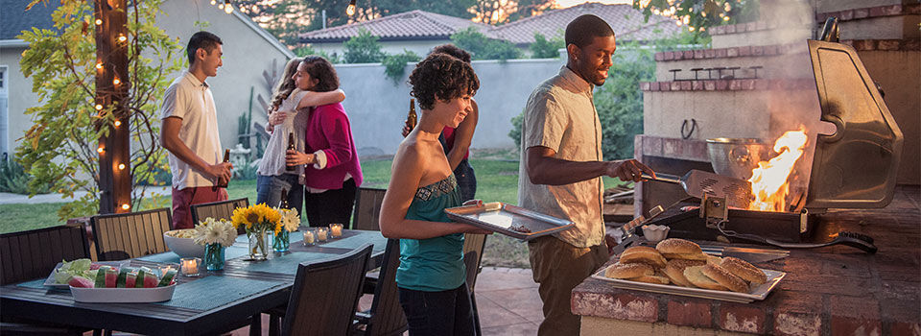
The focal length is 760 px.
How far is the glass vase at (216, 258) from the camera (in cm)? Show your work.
Edges: (214, 242), (214, 271)
Actual span ≈ 11.9 cm
Span in the image = 271 - 242 = 29 px
Distance from the camera = focal length × actual span / span in the image = 760 × 11.9 / 29 = 311.9 cm
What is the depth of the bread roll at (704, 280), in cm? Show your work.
Edges: (683, 270), (727, 290)
Actual span ≈ 12.1 cm
Span in the image = √((727 - 683)² + (290 - 270)²) = 48 px
Distance from the camera = focal length × actual span / span in the image = 760 × 12.1 / 48 = 191.6 cm
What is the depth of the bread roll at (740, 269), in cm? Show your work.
Edges: (722, 257), (765, 283)
Actual span ≈ 12.9 cm
Span in the image = √((765 - 722)² + (283 - 257)²) = 50 px
Distance from the camera = focal length × actual span / span in the image = 760 × 12.9 / 50 = 196.1 cm
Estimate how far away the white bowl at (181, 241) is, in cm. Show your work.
Edges: (166, 245), (203, 245)
Actual span ≈ 16.6 cm
Span in the image = 203 - 166 = 37 px
Distance from the camera = focal length × actual span / span in the image = 760 × 16.6 / 37 = 341.0 cm
